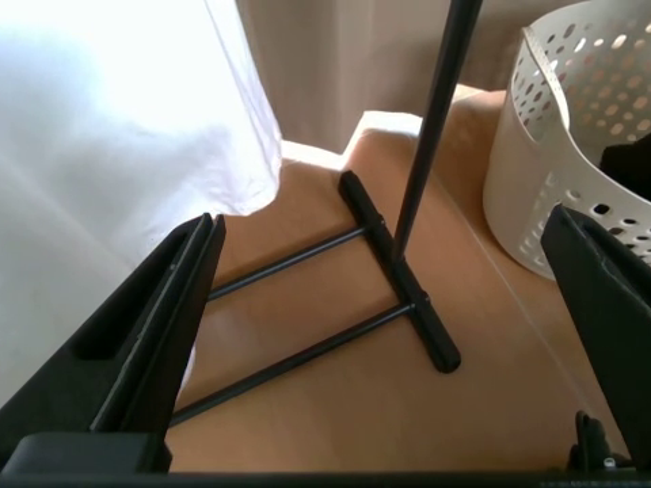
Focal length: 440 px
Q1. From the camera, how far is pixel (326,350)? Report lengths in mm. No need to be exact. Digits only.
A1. 729

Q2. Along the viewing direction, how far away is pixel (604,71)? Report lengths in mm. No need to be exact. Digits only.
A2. 743

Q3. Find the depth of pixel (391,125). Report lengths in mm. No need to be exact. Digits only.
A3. 932

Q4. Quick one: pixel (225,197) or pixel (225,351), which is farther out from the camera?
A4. pixel (225,351)

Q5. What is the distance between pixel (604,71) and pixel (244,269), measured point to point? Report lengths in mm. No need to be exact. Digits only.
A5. 721

